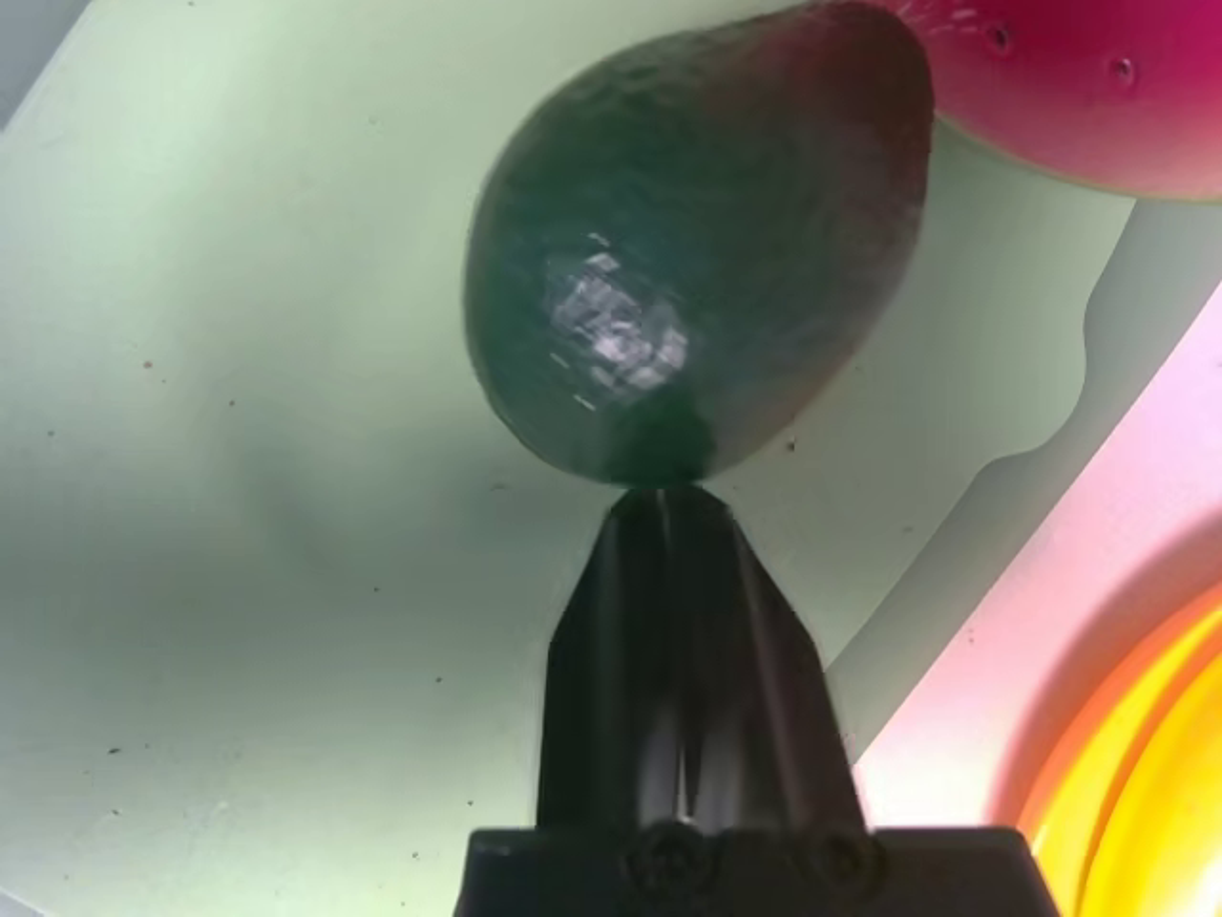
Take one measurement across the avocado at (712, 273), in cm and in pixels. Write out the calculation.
Real span ≈ 5.8 cm
Opposite edges: (660, 38), (752, 450)
Span in pixels = sqrt((752 - 660)^2 + (450 - 38)^2) = 422 px
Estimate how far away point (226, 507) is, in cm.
13.7
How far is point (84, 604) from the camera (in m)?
0.14
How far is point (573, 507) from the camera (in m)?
0.15
